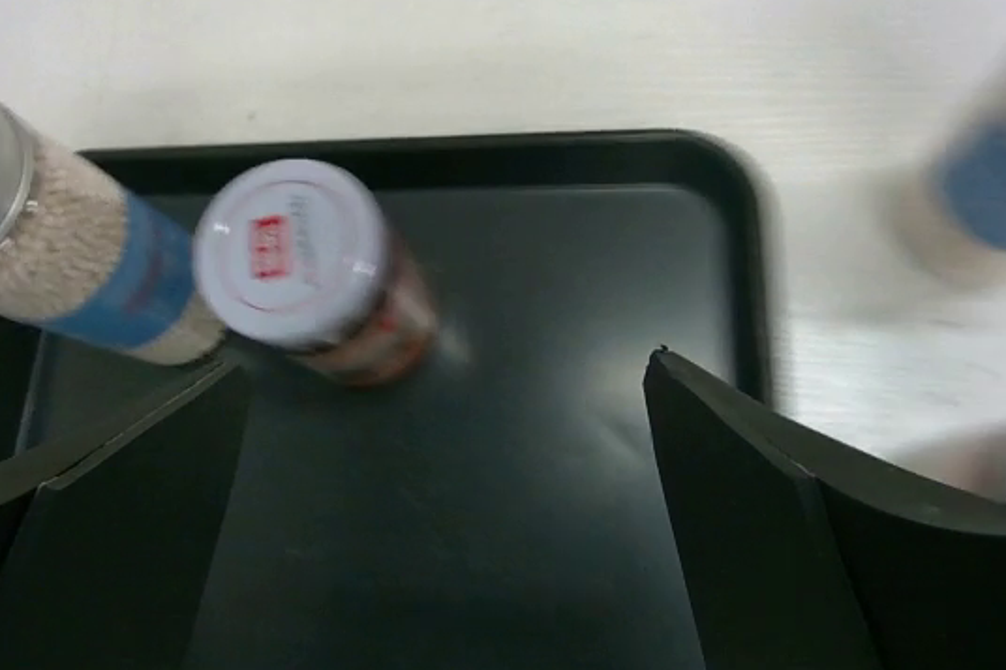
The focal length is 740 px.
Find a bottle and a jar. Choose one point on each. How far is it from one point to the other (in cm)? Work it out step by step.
Bottle: at (34, 226), depth: about 21.0 cm
Jar: at (306, 273), depth: about 22.7 cm
Offset in the image plane: about 7.6 cm
Depth offset = 22.7 - 21.0 = 1.7 cm
Straight-line distance = sqrt(offset in the image plane^2 + depth offset^2) = sqrt(7.6^2 + 1.7^2) = 7.8 cm
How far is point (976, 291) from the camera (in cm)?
28.5
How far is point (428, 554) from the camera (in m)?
0.289
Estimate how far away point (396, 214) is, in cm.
33.4
